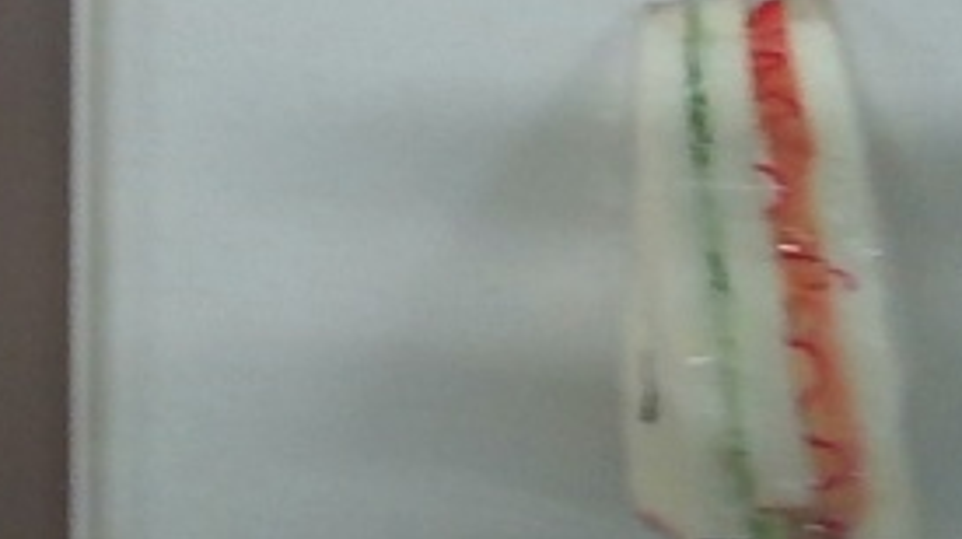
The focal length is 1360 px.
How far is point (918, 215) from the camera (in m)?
0.363
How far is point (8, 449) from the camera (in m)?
0.408
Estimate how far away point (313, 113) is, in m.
0.377
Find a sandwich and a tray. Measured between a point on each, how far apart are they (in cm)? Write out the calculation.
Sandwich: at (778, 281), depth ≈ 30.9 cm
Tray: at (330, 316), depth ≈ 38.8 cm
Offset in the image plane ≈ 10.8 cm
Depth offset = 38.8 - 30.9 = 7.9 cm
Distance = √(offset in the image plane² + depth offset²) = √(10.8² + 7.9²) = 13.4 cm
